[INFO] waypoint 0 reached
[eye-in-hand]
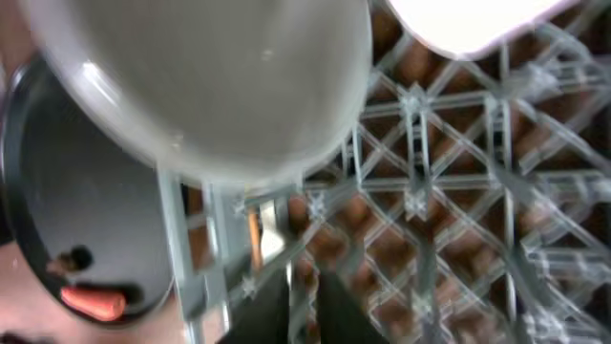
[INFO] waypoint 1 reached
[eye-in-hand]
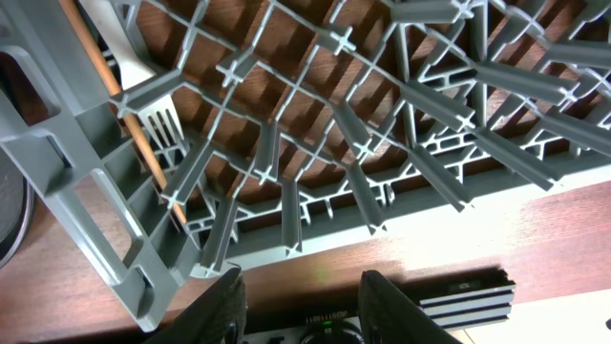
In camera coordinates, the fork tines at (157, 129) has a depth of 22 cm.
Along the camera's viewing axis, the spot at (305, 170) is 24 cm out.
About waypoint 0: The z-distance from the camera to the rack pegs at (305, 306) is 26 cm.
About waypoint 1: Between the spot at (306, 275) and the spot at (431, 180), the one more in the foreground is the spot at (431, 180).
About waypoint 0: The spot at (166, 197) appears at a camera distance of 21 cm.
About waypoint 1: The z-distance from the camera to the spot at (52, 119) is 16 cm.
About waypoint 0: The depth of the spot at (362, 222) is 26 cm.
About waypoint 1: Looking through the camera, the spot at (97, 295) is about 32 cm away.
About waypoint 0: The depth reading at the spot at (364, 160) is 24 cm.
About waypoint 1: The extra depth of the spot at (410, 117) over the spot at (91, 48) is 4 cm.
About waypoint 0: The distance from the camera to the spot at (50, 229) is 46 cm.
